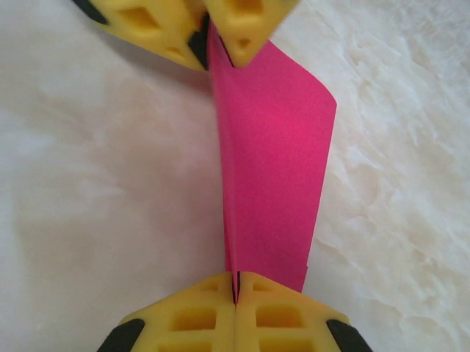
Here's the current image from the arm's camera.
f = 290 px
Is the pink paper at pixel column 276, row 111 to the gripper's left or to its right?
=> Right
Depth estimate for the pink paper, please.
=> Approximately 15.1 cm
